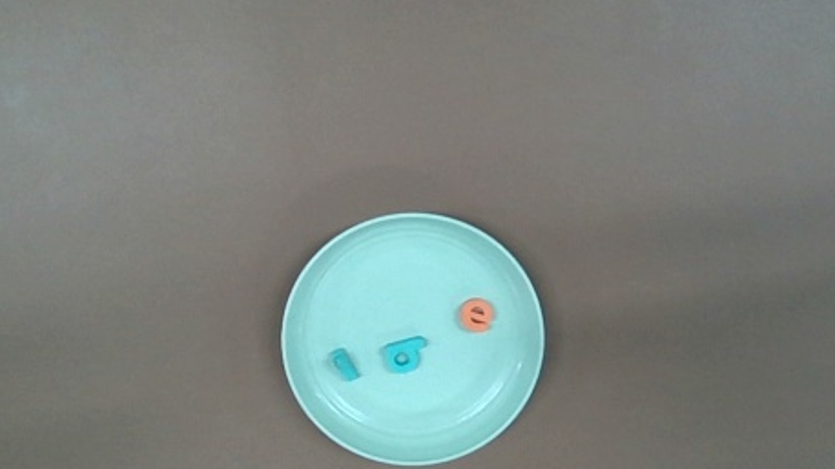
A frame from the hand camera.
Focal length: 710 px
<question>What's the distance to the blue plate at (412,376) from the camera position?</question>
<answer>Maybe 22.0 in.</answer>
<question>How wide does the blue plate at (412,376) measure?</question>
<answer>Somewhere near 7.8 in.</answer>
